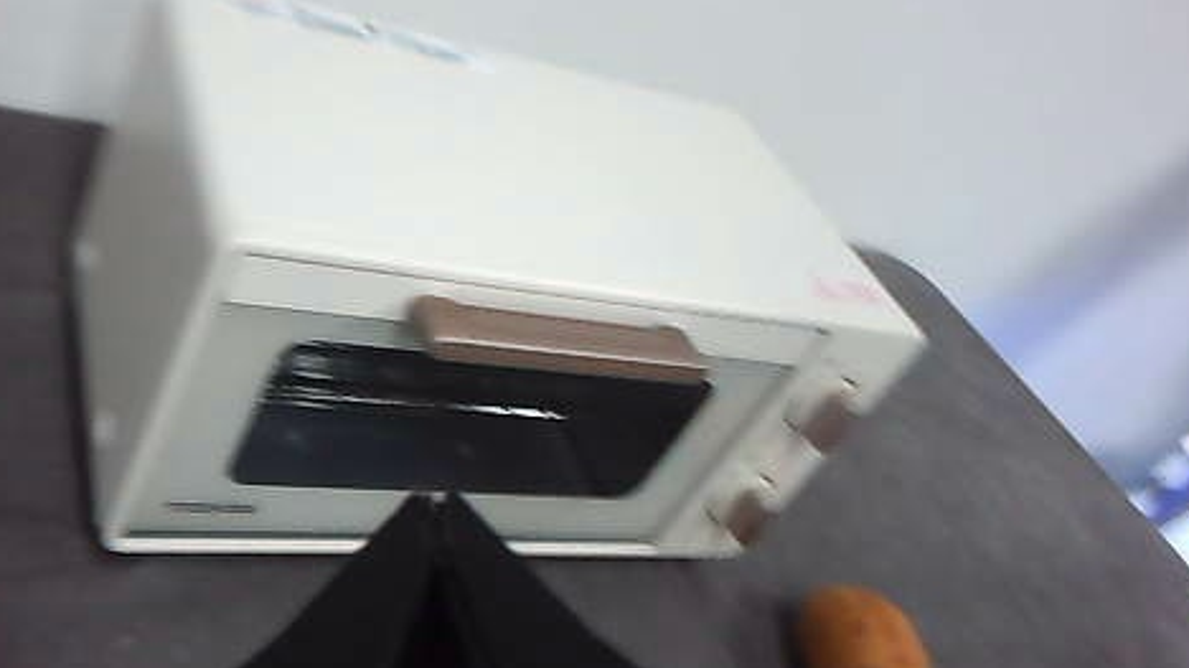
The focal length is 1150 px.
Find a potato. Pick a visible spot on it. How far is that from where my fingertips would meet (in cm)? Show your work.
Where the fingertips would meet: at (442, 576), depth ≈ 12.3 cm
Potato: at (867, 661), depth ≈ 60.3 cm
Ahead = object depth − fingertip depth = 60.3 − 12.3 = 48.0 cm
Right of the fingertips ≈ 22.5 cm
Down from the fingertips ≈ 15.9 cm
Total distance = √(ahead² + right² + down²) = √(48.0² + 22.5² + 15.9²) = 55.3 cm
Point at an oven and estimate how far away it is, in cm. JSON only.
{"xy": [468, 336], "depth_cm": 43.1}
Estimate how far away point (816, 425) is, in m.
0.571
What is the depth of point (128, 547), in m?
0.499
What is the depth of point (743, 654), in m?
0.643
